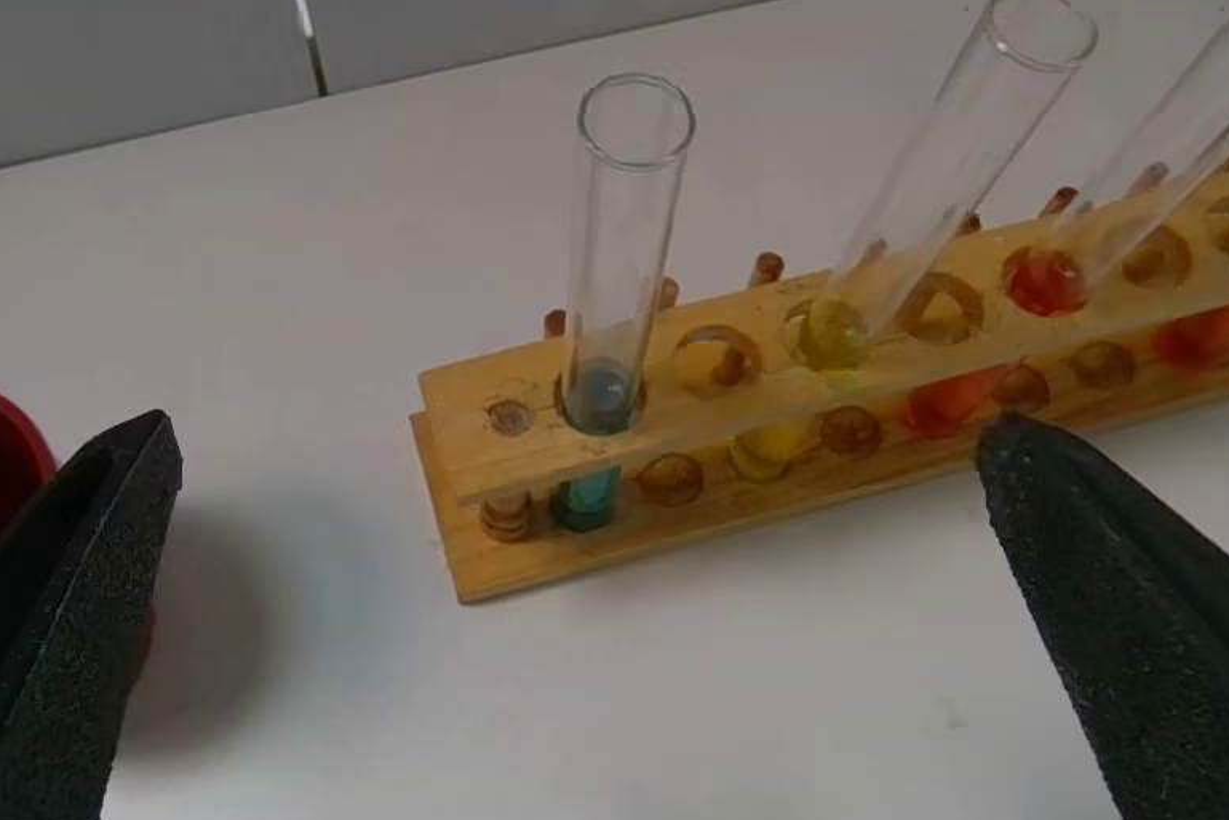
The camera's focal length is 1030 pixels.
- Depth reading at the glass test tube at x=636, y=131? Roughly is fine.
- Around 17 centimetres.
